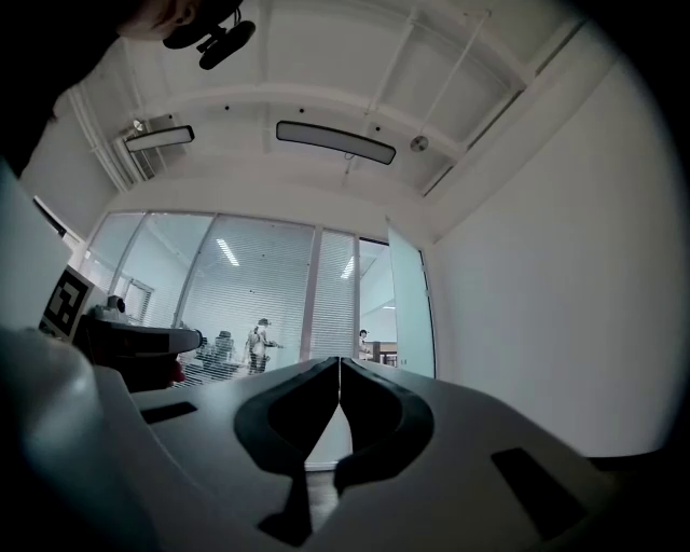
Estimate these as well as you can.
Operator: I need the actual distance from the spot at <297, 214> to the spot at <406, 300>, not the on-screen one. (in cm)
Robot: 144.6 cm
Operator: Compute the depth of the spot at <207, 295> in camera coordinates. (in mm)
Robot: 1154 mm
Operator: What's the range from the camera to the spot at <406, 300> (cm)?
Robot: 131.6 cm
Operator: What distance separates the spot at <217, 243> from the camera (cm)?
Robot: 134.5 cm
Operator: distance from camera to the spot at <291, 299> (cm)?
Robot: 136.5 cm
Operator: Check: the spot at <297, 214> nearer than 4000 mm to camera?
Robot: Yes
